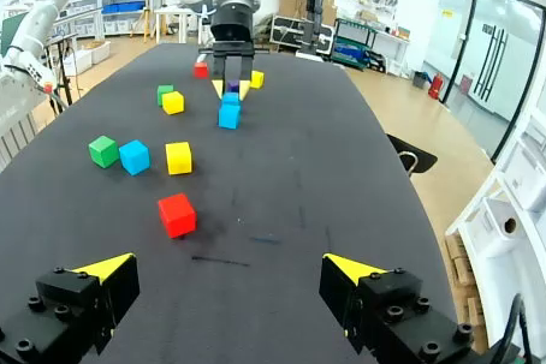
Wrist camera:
Input: Want the red cube at column 176, row 210 closer to the image centre? Push it from which side, left or right?
Output: Left.
Input: Scanning this image right to left, as in Arabic, would you reach the blue cube at column 136, row 159 after or before the centre?
Output: After.
Input: Suppose the gripper picks items starting from the bottom of the frame and working up. Which of the red cube at column 176, row 210 or the yellow cube at column 178, row 153 does it pick first?
Output: The red cube.
